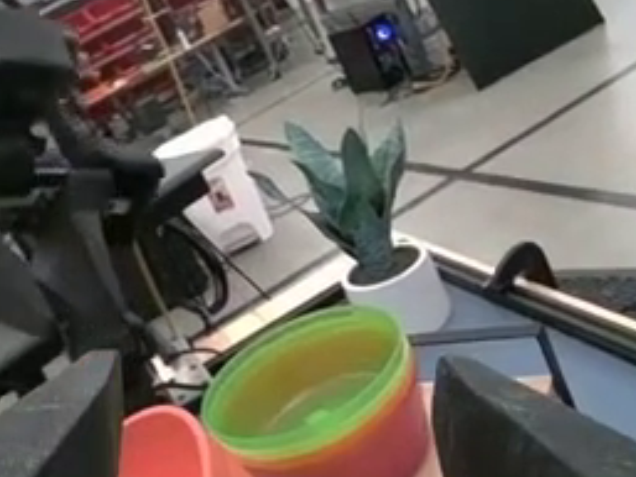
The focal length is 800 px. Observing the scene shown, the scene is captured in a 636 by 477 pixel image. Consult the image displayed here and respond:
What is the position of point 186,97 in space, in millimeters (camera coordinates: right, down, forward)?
(-888, -938, 5288)

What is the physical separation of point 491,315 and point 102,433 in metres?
0.76

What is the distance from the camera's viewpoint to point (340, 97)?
5.42m

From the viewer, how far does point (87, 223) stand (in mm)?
417

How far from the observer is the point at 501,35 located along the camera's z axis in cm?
438.7

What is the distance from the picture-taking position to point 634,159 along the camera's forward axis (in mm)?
2996

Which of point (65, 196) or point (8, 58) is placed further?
point (65, 196)

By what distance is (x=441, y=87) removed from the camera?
4788mm

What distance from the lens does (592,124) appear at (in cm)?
342.6

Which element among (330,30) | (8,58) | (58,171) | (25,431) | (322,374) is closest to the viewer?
(25,431)

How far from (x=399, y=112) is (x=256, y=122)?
3.556ft

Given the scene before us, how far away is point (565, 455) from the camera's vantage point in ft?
0.26

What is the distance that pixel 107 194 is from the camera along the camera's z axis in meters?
0.43

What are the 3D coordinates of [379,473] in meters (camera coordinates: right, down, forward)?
(0.029, 0.117, 0.404)

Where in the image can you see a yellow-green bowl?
[320,409]

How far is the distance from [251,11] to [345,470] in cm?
539.9

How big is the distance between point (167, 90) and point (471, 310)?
4.89 m

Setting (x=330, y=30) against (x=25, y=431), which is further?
(x=330, y=30)
